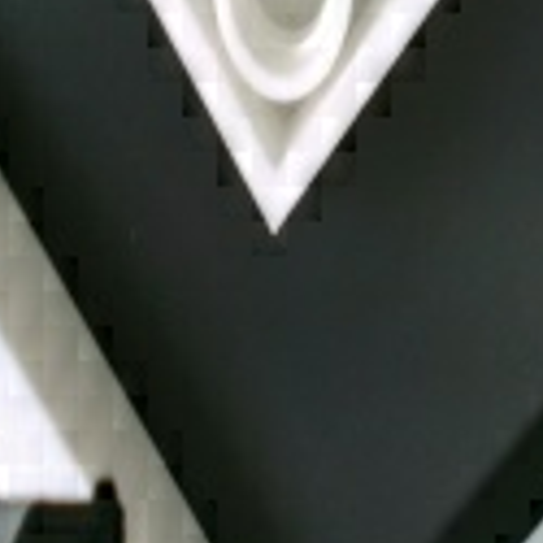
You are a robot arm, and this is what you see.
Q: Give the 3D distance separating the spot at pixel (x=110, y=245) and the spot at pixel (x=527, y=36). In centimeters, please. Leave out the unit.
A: 12.2
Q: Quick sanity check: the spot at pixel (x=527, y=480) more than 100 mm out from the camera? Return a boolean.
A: True
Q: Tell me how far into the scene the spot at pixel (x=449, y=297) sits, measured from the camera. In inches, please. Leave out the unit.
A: 7.8
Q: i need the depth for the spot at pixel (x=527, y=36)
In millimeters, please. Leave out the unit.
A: 179
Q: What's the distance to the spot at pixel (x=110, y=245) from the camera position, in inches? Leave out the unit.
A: 8.0
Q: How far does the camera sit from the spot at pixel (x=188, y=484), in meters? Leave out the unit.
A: 0.218
